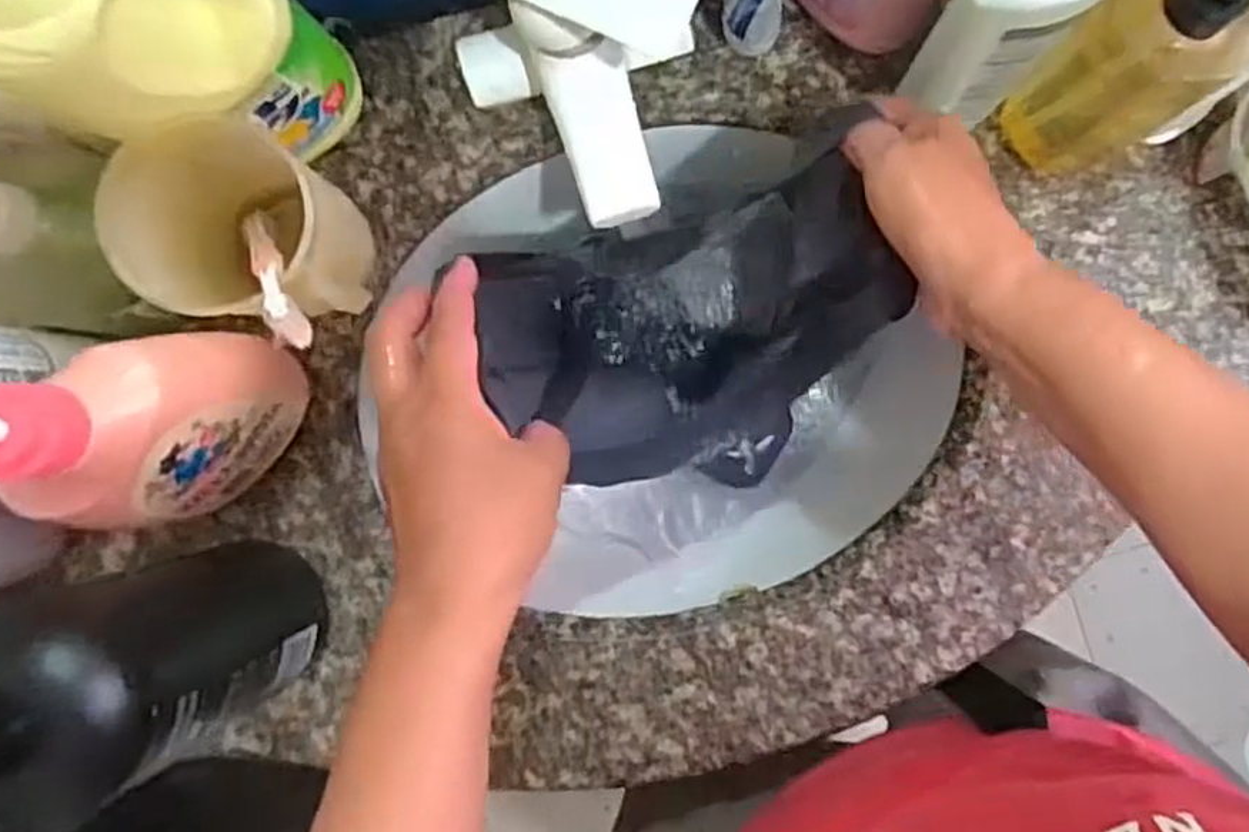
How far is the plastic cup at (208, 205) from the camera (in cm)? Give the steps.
Edges: (94, 227), (370, 227)
True size across the line of sight ≈ 13.6 cm
Apparent size = 370 − 94 = 276 px
Focal length ≈ 930 px
Distance = focal length × true size / apparent size = 930 × 13.6 / 276 = 45.8 cm
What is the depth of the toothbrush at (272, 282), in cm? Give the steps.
Edges: (245, 220), (302, 353)
True size across the line of sight ≈ 6.6 cm
Apparent size = √((302 − 245)² + (353 − 220)²) = 145 px
Distance = focal length × true size / apparent size = 930 × 6.6 / 145 = 42.3 cm
